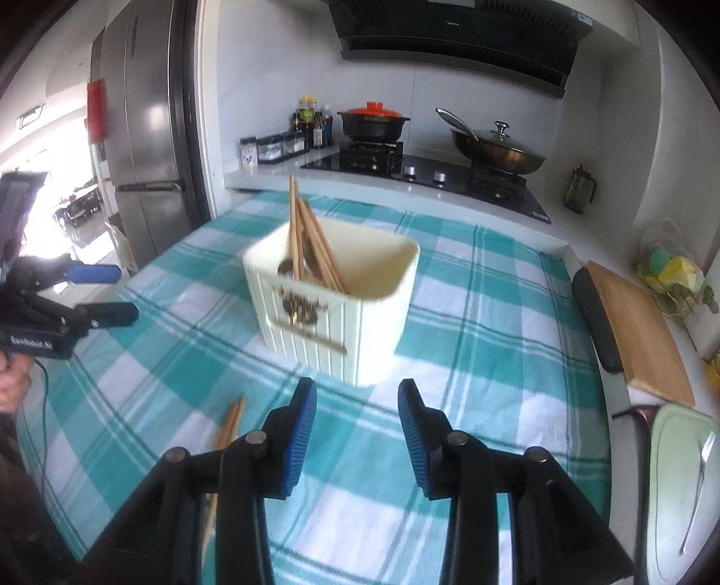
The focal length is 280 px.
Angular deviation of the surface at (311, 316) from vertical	2°
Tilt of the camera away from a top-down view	50°
